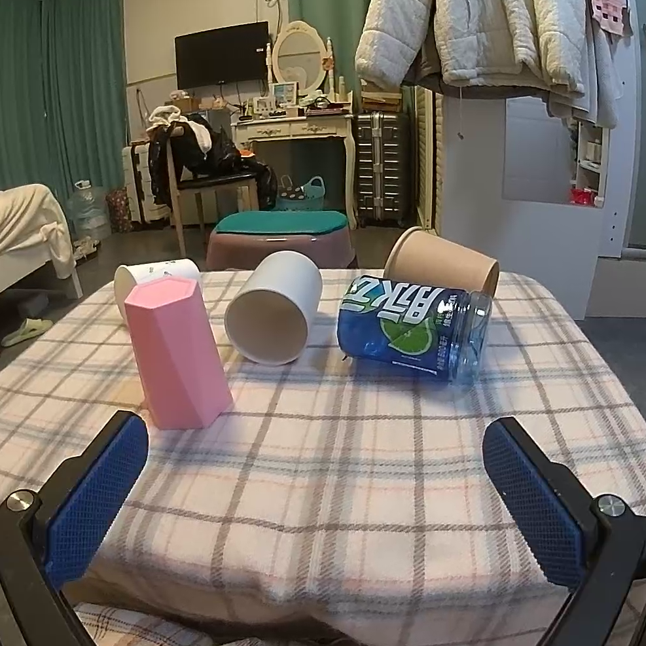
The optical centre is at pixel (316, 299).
What is the position of the bottle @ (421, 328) in mm, measured from the camera along the axes x right, y forward, z up?
=> (71, 271, -20)
